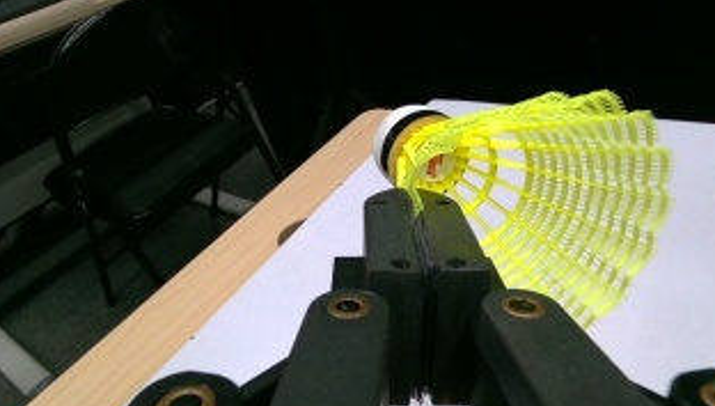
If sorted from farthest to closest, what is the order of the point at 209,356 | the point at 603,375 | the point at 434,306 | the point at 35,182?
the point at 35,182 > the point at 209,356 > the point at 434,306 > the point at 603,375

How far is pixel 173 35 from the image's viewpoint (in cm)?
106.7

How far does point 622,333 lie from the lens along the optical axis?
0.299m

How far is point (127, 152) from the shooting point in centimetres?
121.6

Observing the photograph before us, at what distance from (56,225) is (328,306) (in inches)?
82.86

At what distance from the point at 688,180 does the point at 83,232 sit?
6.110ft

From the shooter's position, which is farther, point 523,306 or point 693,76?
point 693,76

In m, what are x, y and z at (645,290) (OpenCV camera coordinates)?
(0.193, 0.058, 0.323)

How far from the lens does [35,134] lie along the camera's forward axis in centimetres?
158.3

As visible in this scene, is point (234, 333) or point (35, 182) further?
point (35, 182)

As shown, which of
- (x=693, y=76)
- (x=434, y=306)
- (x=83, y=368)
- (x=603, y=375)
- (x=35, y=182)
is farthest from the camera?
(x=35, y=182)

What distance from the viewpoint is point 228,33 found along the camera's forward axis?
123.7cm

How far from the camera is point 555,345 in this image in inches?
2.55

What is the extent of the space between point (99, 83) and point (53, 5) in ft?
1.364

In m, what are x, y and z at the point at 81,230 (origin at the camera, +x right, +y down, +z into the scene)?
(-0.992, 0.101, 1.803)

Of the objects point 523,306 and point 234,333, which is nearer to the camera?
point 523,306

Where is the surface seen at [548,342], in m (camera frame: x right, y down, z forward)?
(0.026, 0.019, 0.065)

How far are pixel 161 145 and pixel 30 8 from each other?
41.2 cm

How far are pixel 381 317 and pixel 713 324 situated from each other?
0.312 metres

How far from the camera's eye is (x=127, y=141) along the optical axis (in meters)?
1.275

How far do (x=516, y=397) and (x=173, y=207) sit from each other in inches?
43.85

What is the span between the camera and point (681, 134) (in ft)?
1.510

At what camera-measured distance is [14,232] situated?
1.818m
